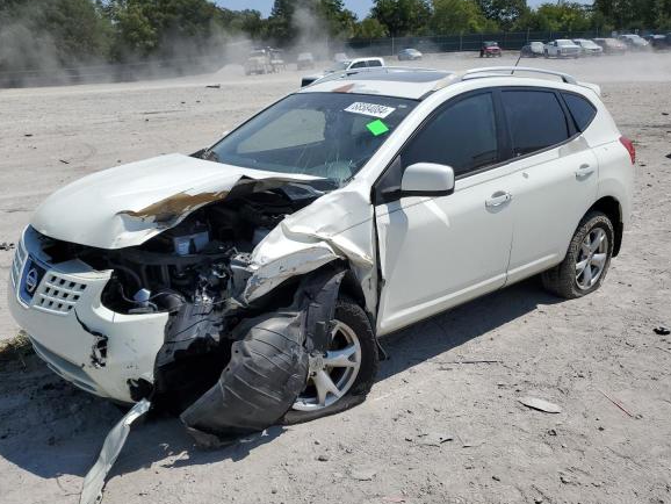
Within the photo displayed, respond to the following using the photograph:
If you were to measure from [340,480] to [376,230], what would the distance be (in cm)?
137

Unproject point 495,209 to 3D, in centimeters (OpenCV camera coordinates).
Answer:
(105, -28, 452)

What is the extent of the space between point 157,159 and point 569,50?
5791 cm

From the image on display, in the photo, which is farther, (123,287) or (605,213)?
(605,213)

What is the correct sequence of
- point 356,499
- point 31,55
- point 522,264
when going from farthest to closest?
point 31,55
point 522,264
point 356,499

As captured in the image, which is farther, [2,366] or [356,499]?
[2,366]

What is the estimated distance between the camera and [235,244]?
394 cm

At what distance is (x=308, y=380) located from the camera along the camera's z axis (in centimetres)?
376

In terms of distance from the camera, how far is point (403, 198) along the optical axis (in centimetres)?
404

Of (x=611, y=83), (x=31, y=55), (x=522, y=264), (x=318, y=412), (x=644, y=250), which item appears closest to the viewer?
(x=318, y=412)

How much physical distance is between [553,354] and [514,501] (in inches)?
67.6

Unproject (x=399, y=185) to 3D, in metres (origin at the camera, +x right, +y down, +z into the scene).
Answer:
(0.38, -0.39, 4.04)

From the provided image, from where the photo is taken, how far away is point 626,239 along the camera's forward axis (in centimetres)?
736

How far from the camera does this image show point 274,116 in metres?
5.13

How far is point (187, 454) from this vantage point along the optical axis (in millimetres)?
3533

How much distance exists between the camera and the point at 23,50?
5753cm

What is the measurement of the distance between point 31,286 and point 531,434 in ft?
9.28

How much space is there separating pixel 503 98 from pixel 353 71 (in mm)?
1236

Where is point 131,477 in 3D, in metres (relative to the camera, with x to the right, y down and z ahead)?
(-1.01, 1.12, 3.35)

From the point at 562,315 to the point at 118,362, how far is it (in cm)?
355

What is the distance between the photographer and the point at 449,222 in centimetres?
424

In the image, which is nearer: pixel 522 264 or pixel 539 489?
pixel 539 489

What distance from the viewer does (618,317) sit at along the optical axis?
533 cm
